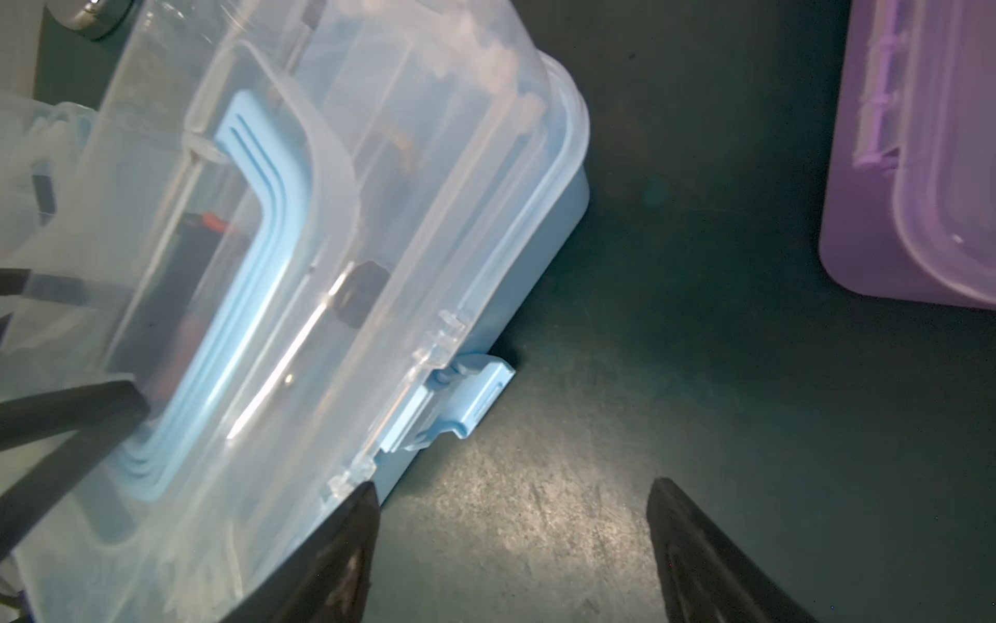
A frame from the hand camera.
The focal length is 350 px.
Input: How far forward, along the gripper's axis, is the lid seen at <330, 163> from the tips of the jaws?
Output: The approach depth from the fingertips to the lid seen at <330, 163> is about 4.6 cm.
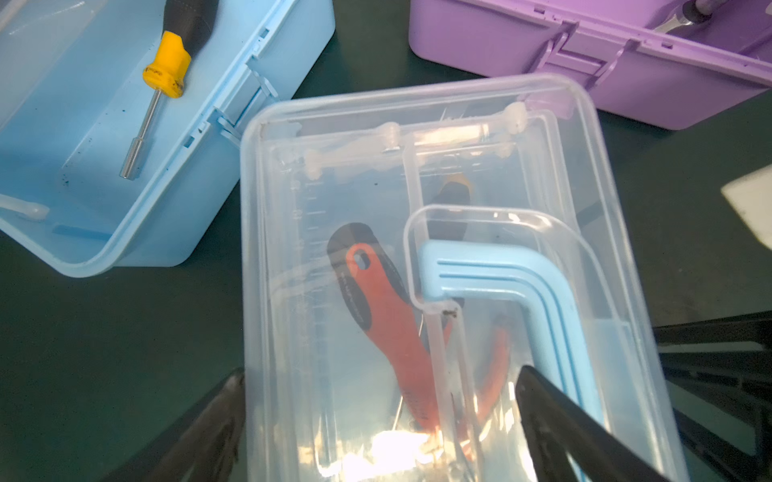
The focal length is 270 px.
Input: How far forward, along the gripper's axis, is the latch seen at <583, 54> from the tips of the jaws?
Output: The approach depth from the fingertips to the latch seen at <583, 54> is about 14.7 cm.
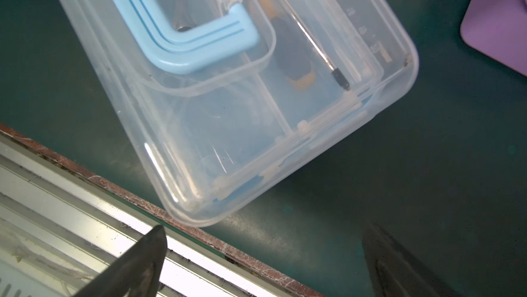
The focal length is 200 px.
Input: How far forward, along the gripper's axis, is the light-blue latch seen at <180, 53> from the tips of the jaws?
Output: The approach depth from the fingertips to the light-blue latch seen at <180, 53> is about 5.1 cm.
